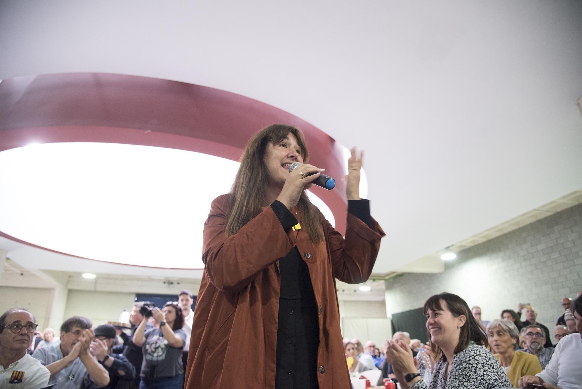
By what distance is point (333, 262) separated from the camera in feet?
4.18

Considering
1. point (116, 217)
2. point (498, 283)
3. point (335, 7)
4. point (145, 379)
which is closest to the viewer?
point (335, 7)

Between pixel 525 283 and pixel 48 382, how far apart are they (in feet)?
25.8

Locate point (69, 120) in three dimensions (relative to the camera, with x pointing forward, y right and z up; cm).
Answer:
(279, -170, 57)

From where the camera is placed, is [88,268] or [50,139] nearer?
[50,139]

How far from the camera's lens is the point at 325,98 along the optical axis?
311cm

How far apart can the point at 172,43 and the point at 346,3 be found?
48.2 inches

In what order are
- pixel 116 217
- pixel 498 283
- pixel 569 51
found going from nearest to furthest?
pixel 569 51, pixel 116 217, pixel 498 283

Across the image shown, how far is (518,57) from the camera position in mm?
2803

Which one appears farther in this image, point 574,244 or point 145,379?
point 574,244

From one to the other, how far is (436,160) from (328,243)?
325cm

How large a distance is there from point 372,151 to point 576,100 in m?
1.86

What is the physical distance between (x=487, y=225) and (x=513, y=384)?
3.52 m

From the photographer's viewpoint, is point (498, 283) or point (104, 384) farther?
point (498, 283)

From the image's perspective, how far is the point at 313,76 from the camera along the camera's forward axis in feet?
9.39

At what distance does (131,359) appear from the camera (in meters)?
4.12

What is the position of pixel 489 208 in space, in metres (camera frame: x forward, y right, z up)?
(5.44, 2.98, -0.20)

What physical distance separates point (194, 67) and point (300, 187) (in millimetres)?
2153

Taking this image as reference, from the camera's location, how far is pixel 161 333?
157 inches

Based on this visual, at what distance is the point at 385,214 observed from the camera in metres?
5.58

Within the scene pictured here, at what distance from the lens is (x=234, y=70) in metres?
2.81

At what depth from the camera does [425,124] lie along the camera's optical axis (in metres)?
3.48

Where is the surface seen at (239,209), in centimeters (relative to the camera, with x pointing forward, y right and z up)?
(111, -16, -5)
